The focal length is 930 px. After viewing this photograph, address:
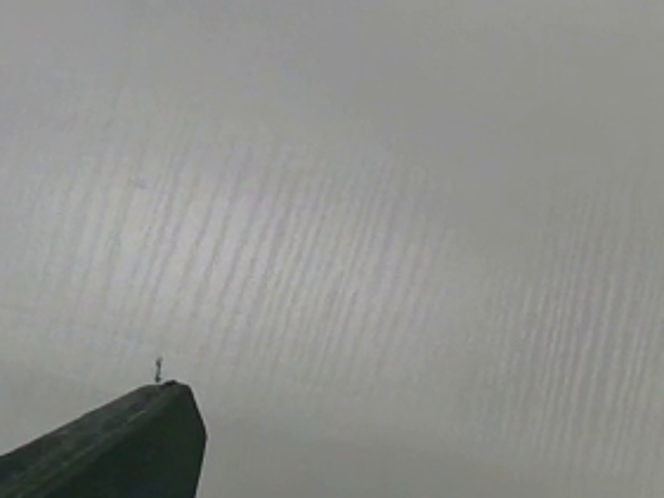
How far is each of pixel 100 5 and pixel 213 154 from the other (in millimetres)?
52

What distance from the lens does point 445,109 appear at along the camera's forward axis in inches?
11.41

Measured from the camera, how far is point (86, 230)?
277mm

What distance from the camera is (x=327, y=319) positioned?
0.281 metres

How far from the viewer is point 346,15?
28.9 cm

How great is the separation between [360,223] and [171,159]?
5.7cm

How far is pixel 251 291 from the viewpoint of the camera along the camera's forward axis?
27.9 centimetres

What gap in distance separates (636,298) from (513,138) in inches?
2.56

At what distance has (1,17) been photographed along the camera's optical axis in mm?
280

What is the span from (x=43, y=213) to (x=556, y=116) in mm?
155

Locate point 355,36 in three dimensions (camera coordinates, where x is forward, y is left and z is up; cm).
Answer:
(28.9, -0.7, 6.5)

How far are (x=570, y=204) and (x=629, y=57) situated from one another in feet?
0.174

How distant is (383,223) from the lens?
0.285 meters

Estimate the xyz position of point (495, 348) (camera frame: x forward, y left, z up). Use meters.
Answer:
(0.285, -0.050, -0.030)

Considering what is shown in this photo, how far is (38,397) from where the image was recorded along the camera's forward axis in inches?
10.68

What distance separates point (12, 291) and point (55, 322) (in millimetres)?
14

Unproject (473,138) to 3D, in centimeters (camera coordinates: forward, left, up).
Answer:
(29.0, -4.4, 3.5)

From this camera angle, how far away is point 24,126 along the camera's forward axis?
278mm
